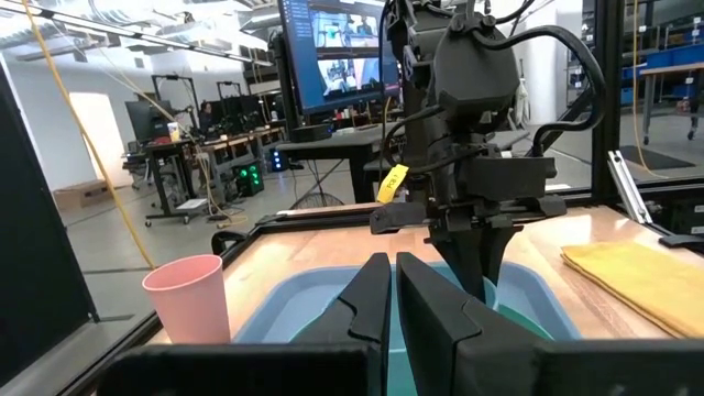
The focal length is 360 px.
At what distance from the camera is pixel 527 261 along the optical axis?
0.545 metres

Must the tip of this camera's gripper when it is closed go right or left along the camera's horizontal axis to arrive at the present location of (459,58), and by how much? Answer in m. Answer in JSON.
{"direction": "right", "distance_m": 0.072}

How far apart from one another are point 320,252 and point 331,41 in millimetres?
944

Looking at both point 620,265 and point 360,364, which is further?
point 620,265

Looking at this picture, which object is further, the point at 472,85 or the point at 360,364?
the point at 472,85

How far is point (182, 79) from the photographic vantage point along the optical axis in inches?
192.12

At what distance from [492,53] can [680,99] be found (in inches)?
254.99

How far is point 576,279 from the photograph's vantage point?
1.559 ft

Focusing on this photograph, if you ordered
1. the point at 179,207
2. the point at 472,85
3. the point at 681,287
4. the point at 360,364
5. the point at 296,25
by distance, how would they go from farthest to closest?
1. the point at 179,207
2. the point at 296,25
3. the point at 681,287
4. the point at 472,85
5. the point at 360,364

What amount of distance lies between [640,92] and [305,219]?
6069mm

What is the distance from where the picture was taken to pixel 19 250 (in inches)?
81.10

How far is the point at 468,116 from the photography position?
11.27 inches

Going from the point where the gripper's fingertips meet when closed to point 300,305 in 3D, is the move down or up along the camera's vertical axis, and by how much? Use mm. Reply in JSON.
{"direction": "down", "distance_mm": 130}

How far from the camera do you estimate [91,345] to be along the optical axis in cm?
217.8

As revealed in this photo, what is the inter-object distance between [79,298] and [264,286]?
256.9 centimetres

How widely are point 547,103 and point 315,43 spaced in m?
5.214

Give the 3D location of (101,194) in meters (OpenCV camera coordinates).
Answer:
(-3.634, -0.114, 5.061)

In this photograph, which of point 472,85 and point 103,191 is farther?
point 103,191

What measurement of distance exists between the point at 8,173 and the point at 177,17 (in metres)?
3.777

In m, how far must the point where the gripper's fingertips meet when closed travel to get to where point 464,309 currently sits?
0.043

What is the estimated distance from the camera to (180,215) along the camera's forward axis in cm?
435.3

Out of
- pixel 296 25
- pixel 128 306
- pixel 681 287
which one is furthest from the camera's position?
pixel 128 306

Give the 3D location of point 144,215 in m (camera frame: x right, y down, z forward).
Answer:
(-2.704, 0.166, 4.547)

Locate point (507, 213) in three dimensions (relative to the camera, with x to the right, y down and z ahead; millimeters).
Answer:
(144, 11, 335)

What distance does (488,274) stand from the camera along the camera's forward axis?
335 millimetres

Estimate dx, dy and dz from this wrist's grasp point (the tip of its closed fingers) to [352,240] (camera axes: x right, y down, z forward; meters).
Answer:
(-0.015, 0.060, 0.629)

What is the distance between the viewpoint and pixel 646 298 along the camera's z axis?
0.407 meters
